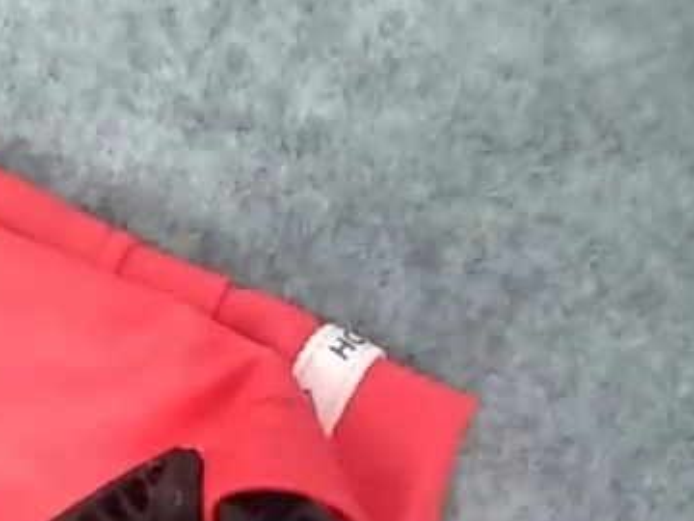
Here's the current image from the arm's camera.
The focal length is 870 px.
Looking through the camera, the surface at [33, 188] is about 14 cm away.
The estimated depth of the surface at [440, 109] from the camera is 15 cm.
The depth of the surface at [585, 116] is 15 cm.
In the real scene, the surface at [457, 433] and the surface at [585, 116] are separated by 6 cm, point to point.
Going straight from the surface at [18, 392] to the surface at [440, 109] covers 8 cm.
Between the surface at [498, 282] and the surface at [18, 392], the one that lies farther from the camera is the surface at [498, 282].
